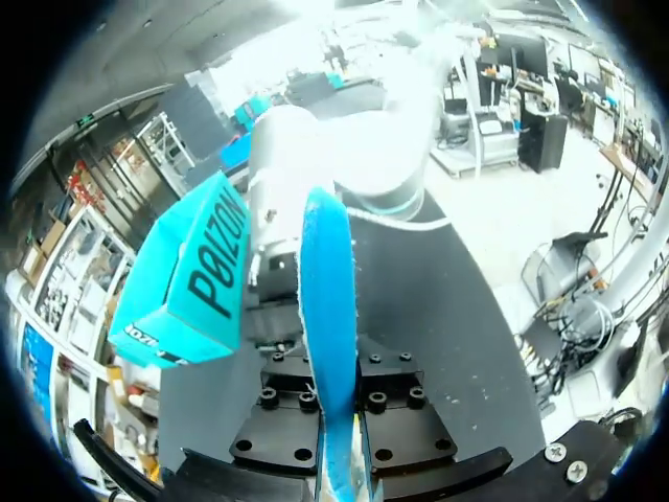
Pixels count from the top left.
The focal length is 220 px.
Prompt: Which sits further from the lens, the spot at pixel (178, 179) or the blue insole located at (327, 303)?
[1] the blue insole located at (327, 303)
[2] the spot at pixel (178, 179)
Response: 2

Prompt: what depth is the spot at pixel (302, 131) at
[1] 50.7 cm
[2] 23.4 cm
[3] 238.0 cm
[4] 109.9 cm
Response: 2

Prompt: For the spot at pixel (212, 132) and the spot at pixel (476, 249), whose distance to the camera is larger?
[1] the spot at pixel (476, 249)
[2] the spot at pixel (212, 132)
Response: 2

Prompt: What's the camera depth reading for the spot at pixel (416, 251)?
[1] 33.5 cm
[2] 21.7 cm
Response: 1

